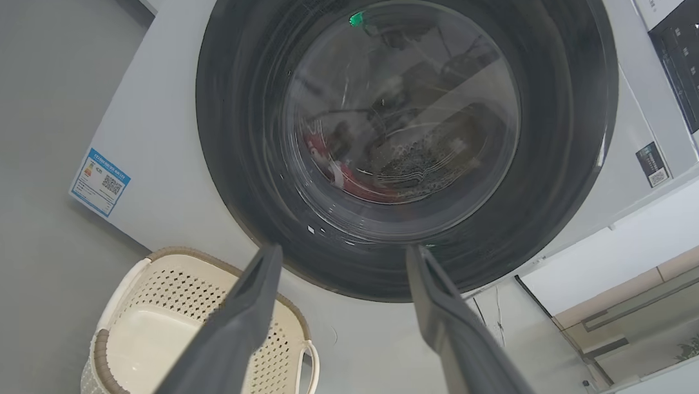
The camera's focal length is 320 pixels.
Camera-to-clothes near x=349, y=178 range in centimeters?

Seen from the camera, the clothes near x=349, y=178 lie at a depth of 49.0 centimetres.

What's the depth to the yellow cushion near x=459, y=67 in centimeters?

I can't tell, because I don't see any yellow cushion.

